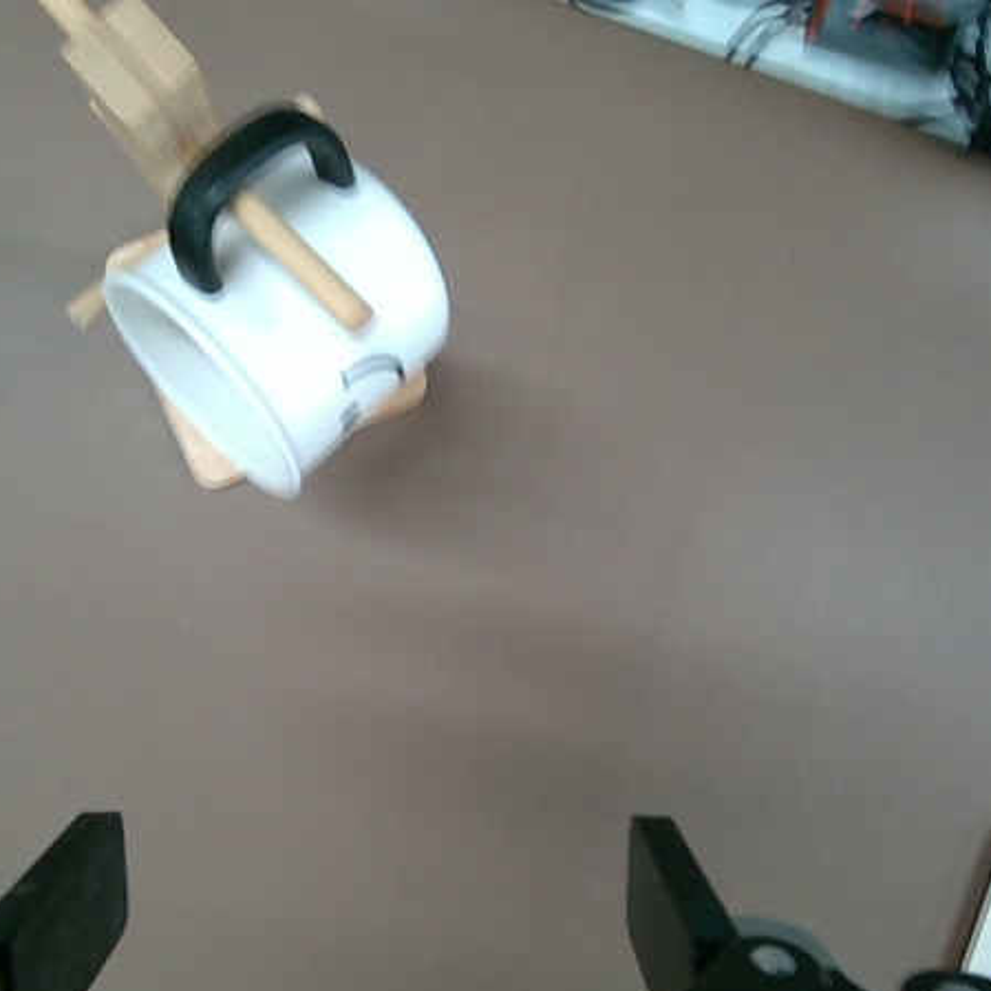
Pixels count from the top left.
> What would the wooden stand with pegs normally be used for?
Hanging mugs
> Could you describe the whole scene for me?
A white mug with a black handle hangs sideways on a wooden rack with pegs, standing on a plain brownish surface. Two black gripper fingers reach in from the bottom edge. In the top right corner there is a pale surface with dark cables and some grey and red-orange items on it.
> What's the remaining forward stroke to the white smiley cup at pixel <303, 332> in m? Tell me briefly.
Close to 0.114 m.
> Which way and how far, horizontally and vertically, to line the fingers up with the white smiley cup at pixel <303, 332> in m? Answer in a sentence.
Move 0.030 m to the left and 0.117 m up.
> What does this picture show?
A robot gripper's view of a white, black-handled mug hanging on a wooden peg stand over a brownish surface.
